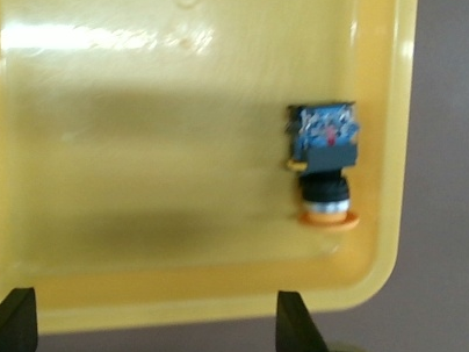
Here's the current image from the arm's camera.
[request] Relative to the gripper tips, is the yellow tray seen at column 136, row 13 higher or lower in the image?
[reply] higher
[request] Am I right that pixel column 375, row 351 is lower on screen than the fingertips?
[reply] yes
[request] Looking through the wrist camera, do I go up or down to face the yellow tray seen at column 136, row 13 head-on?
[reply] up
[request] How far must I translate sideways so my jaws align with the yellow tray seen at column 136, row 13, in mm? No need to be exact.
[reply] left by 20 mm
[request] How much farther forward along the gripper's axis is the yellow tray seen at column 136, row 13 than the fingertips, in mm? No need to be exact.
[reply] 118 mm
